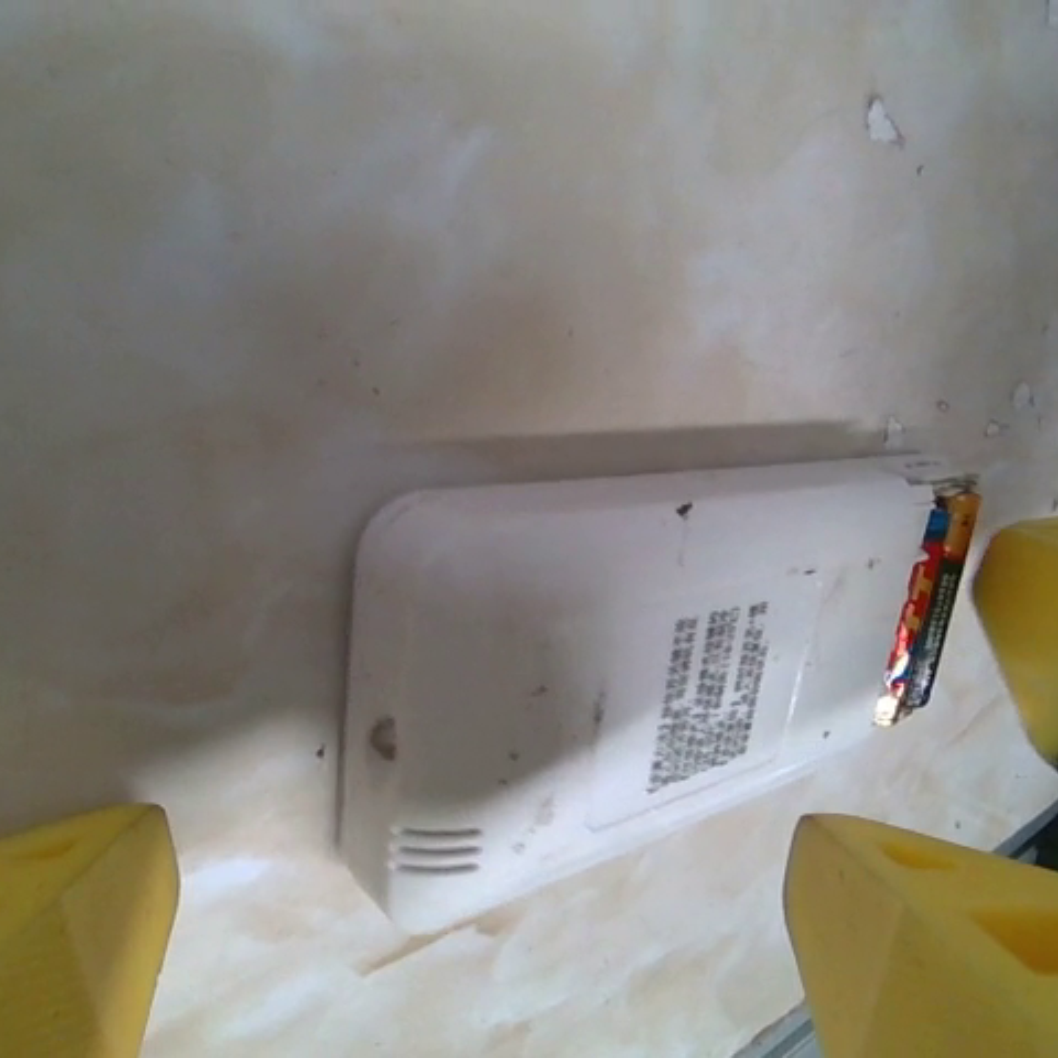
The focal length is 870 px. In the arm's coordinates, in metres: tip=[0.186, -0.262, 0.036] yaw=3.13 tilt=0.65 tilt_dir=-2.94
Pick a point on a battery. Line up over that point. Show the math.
Battery: at (924, 607)
Spot straight below the gripper: (453, 827)
Error right in the image ≈ 0.099 m
Error up in the image ≈ 0.003 m
Image right, in the arm's axes = (cos(yaw), sin(yaw)) = (cos(3.13), sin(3.13)) = (-1.000, 0.012)
Image up, in the arm's axes = (-sin(yaw), cos(yaw)) = (-0.012, -1.000)
Move = error right * image right + error up * image up = 0.099 * (-1.000, 0.012) + 0.003 * (-0.012, -1.000) = (-0.099, -0.002) m
Target = tip + move = (0.186, -0.262) + (-0.099, -0.002) = (0.087, -0.264) m
Length of the move = sqrt((-0.099)^2 + (-0.002)^2) = 0.099 m
Lined up before the move (within 0.02 m)? 0.099 >= 0.02, so no
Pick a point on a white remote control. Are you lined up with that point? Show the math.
White remote control: at (534, 728)
Spot straight below the gripper: (453, 827)
Error right in the image ≈ 0.011 m
Error up in the image ≈ 0.009 m
Image right, in the arm's axes = (cos(yaw), sin(yaw)) = (cos(3.13), sin(3.13)) = (-1.000, 0.012)
Image up, in the arm's axes = (-sin(yaw), cos(yaw)) = (-0.012, -1.000)
Move = error right * image right + error up * image up = 0.011 * (-1.000, 0.012) + 0.009 * (-0.012, -1.000) = (-0.011, -0.009) m
Target = tip + move = (0.186, -0.262) + (-0.011, -0.009) = (0.175, -0.271) m
Length of the move = sqrt((-0.011)^2 + (-0.009)^2) = 0.014 m
Lined up (within 0.02 m)? 0.014 < 0.02, so yes
